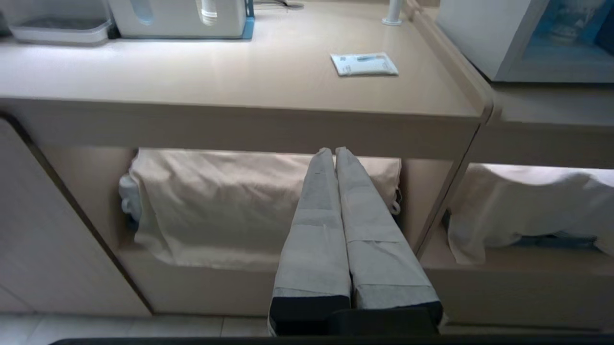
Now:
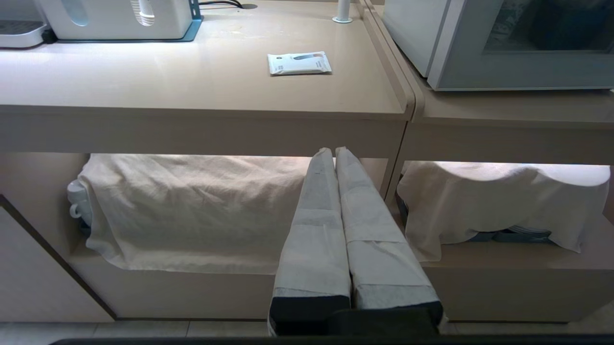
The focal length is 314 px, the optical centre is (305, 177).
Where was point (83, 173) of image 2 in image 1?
[134, 168]
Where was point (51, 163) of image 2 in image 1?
[106, 158]
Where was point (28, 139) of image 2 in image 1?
[104, 134]
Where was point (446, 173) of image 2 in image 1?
[495, 177]
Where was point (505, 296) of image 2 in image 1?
[544, 302]
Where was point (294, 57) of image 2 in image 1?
[358, 58]
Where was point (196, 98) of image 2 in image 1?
[272, 97]
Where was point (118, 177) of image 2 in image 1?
[167, 173]
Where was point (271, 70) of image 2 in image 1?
[339, 70]
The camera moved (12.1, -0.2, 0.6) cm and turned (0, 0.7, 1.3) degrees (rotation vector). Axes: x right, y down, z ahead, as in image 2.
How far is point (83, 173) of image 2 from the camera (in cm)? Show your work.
Match in image 1: (134, 168)
Lens distortion: small
Without the rotation = (134, 168) rotated by (0, -0.7, -1.3) degrees = (129, 172)
Disparity in x = 129 - 83 = 46 px
Pixels from centre = 129 - 305 = -176 px
Depth = (focal length * move right - pixels from centre * move ahead) / disparity = (314 * 12.1 - (-176) * 0.6) / 46 = (3799.4 - (-105.6)) / 46 = 3905 / 46 = 84.9 cm
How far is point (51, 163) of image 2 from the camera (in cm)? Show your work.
Match in image 1: (106, 158)
Lens distortion: small
Without the rotation = (106, 158) rotated by (0, -0.7, -1.3) degrees = (100, 162)
Disparity in x = 100 - 51 = 49 px
Pixels from centre = 100 - 305 = -205 px
Depth = (focal length * move right - pixels from centre * move ahead) / disparity = (314 * 12.1 - (-205) * 0.6) / 49 = (3799.4 - (-123)) / 49 = 3922.4 / 49 = 80.0 cm
